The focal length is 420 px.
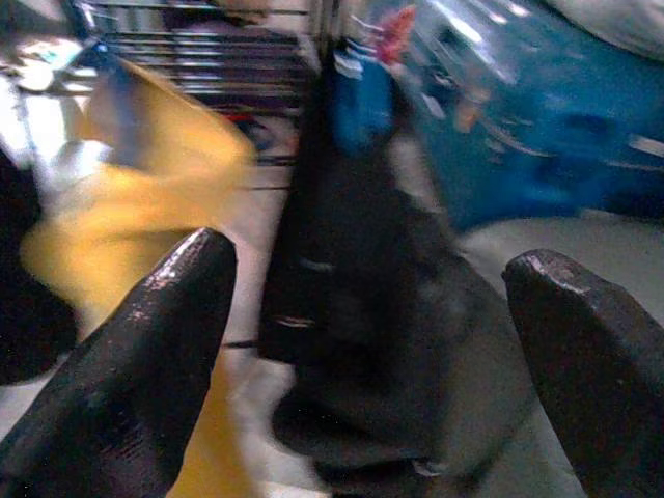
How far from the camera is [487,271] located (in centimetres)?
47.6

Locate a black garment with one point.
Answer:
[363,292]

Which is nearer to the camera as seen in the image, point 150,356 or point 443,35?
point 150,356

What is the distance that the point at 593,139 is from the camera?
0.46 m

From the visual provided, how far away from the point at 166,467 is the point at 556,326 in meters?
0.07

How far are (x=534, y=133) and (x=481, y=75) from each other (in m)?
0.14

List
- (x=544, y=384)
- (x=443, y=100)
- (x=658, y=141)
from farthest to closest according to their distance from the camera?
(x=443, y=100) → (x=658, y=141) → (x=544, y=384)

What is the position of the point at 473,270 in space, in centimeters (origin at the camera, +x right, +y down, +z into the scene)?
(16.8, 2.9, 49.3)

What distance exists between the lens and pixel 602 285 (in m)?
0.07

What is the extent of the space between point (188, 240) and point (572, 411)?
0.08m

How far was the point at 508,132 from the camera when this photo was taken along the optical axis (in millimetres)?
495

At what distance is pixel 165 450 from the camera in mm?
68

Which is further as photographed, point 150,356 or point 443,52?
point 443,52

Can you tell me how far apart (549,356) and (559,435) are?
0.048 feet

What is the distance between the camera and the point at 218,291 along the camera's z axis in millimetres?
88

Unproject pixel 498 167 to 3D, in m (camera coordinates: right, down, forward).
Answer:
(0.206, -0.096, 0.513)

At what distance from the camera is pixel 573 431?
76 millimetres

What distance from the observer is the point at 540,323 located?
8.7cm
